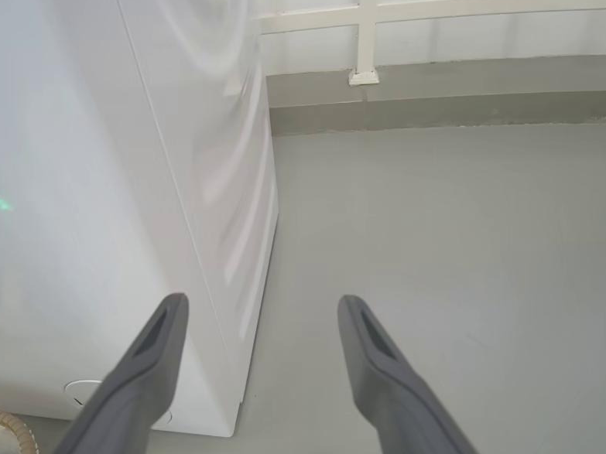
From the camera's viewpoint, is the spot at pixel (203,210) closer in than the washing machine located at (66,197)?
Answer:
no
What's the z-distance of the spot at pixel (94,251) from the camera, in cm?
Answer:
21.3
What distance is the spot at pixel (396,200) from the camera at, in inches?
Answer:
29.7
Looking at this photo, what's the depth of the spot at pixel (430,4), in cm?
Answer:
96.3
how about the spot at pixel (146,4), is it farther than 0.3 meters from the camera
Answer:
no
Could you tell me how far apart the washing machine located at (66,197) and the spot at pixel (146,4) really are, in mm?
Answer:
114
